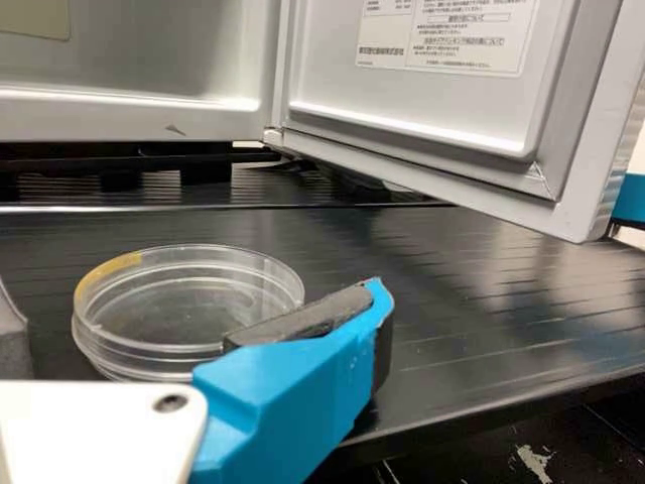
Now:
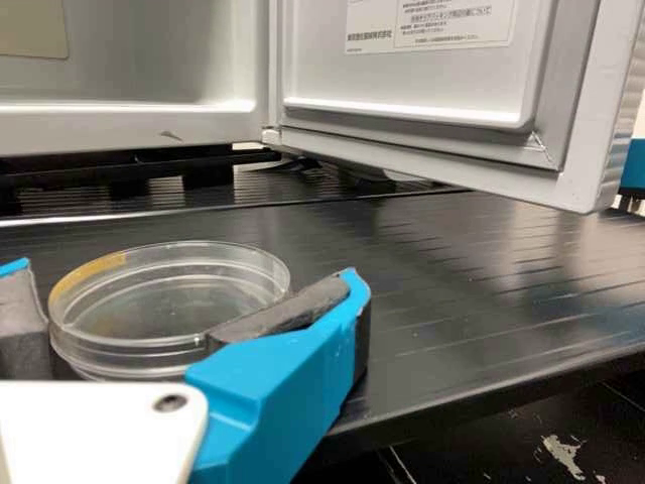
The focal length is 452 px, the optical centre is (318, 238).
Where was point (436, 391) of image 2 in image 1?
[440, 407]
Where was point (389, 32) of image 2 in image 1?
[401, 50]
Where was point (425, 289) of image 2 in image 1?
[425, 305]
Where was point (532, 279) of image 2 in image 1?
[519, 301]
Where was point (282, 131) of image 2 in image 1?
[285, 133]
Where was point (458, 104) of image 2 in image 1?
[463, 127]
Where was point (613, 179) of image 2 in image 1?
[606, 213]
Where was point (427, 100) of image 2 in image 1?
[434, 120]
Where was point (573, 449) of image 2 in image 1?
[545, 459]
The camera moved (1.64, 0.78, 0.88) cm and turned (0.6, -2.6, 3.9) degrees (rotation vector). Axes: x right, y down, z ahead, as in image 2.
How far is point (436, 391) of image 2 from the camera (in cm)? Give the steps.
Same point in image 1: (440, 407)
Lens distortion: small
Corrected for the turn = (440, 407) rotated by (-0.6, 2.6, -3.9) degrees = (474, 405)
Disparity in x = 474 - 436 = 38 px
Pixels from centre = 474 - 318 = 156 px
Depth = (focal length · move right - pixels from centre · move ahead) / disparity = (452 · 1.64 - 156 · 0.88) / 38 = (741.28 - 137.28) / 38 = 604 / 38 = 15.9 cm
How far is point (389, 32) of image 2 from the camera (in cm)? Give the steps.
Same point in image 1: (401, 50)
Lens distortion: small
Corrected for the turn = (401, 50) rotated by (-0.6, 2.6, -3.9) degrees = (409, 48)
Disparity in x = 409 - 389 = 20 px
Pixels from centre = 409 - 318 = 91 px
Depth = (focal length · move right - pixels from centre · move ahead) / disparity = (452 · 1.64 - 91 · 0.88) / 20 = (741.28 - 80.08) / 20 = 661.2 / 20 = 33.1 cm
